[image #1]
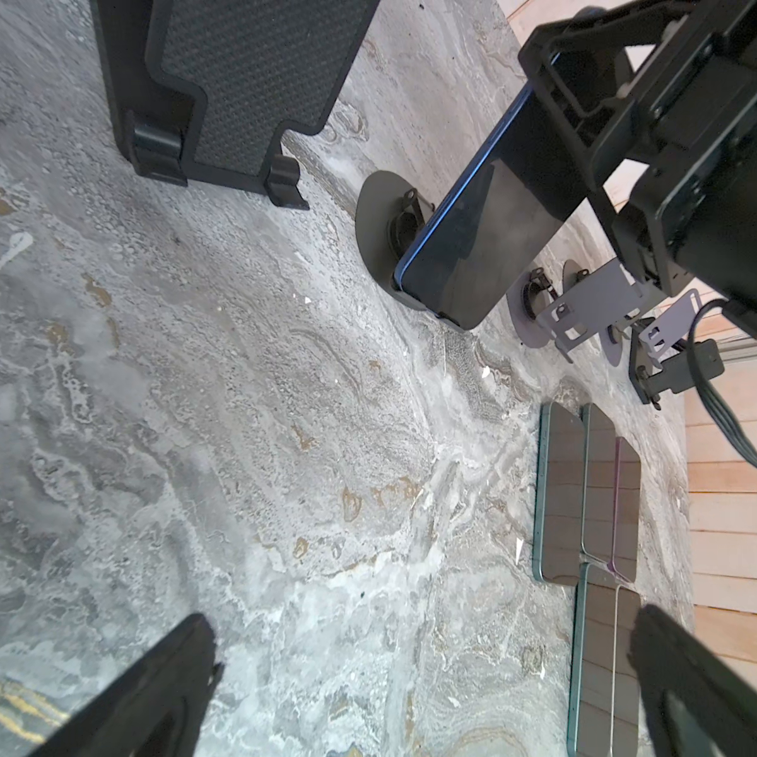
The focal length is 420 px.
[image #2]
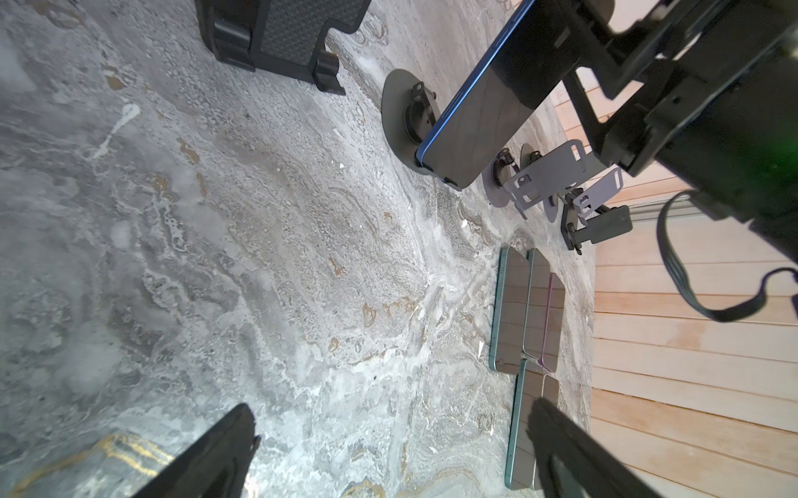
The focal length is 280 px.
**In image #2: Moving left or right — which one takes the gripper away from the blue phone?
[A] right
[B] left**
B

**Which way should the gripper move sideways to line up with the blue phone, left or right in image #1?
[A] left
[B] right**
B

